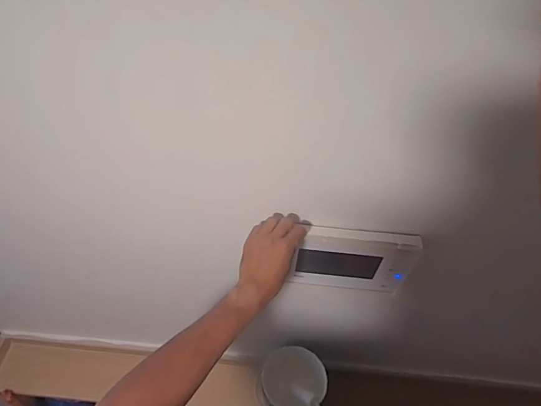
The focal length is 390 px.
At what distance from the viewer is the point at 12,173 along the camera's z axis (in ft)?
3.310

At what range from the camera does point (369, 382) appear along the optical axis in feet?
5.991

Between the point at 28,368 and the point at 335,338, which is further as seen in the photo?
the point at 28,368

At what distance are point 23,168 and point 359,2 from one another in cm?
93.7

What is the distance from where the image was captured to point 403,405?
1.736m

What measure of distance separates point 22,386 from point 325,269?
3.476 feet

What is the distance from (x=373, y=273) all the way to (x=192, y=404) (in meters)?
1.003

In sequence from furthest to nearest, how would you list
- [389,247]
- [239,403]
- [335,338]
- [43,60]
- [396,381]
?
[396,381] > [239,403] > [335,338] > [43,60] > [389,247]

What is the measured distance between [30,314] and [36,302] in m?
0.036

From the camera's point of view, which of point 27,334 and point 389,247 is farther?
point 27,334

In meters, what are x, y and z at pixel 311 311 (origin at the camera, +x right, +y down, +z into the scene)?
(0.105, 0.278, 1.014)

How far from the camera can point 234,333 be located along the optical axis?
54.5 centimetres

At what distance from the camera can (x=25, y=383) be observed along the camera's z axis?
1208mm

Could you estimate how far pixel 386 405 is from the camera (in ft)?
5.821

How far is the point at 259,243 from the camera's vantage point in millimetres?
590

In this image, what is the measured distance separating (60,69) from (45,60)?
0.137 feet

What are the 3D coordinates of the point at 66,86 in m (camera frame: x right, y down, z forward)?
(-0.521, -0.297, 1.007)

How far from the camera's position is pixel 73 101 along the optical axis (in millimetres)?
1045

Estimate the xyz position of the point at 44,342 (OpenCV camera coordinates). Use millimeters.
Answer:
(-705, 435, 1231)

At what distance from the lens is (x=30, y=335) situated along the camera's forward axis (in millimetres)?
1200

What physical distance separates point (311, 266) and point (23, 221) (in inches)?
32.90

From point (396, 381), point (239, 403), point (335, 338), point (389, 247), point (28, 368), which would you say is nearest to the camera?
point (389, 247)
